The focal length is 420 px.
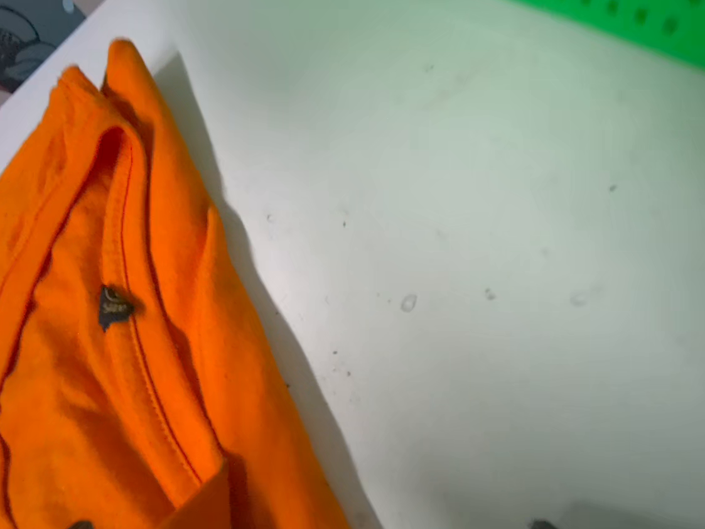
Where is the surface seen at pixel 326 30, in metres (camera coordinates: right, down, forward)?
(-0.012, -0.088, 0.180)

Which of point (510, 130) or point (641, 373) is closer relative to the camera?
point (641, 373)

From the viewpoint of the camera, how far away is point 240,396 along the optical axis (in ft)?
0.40

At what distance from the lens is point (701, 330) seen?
0.10 meters

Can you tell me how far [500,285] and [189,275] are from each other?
0.10m

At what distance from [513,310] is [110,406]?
136 millimetres

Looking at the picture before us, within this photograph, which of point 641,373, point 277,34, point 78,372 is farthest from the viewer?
point 277,34

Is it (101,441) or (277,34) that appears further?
(277,34)

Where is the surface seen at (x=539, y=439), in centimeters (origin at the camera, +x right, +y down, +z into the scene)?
(4.5, 4.0, 10.5)

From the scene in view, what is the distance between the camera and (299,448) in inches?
4.52

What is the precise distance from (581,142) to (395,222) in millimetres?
55

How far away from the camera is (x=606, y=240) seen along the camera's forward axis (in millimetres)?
118

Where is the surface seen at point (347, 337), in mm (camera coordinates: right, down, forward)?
(-2, 21, 129)

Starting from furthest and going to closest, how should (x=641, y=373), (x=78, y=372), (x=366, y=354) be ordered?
(x=78, y=372)
(x=366, y=354)
(x=641, y=373)

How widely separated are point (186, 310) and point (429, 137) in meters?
0.10

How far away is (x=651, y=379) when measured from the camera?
104 mm

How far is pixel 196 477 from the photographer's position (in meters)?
0.12

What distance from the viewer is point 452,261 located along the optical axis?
0.13 metres

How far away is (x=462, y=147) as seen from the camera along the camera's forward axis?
0.14 m

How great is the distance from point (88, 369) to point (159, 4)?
18.7cm

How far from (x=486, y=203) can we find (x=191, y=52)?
0.527 feet

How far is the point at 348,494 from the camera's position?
4.43 inches

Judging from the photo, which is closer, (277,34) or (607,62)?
(607,62)
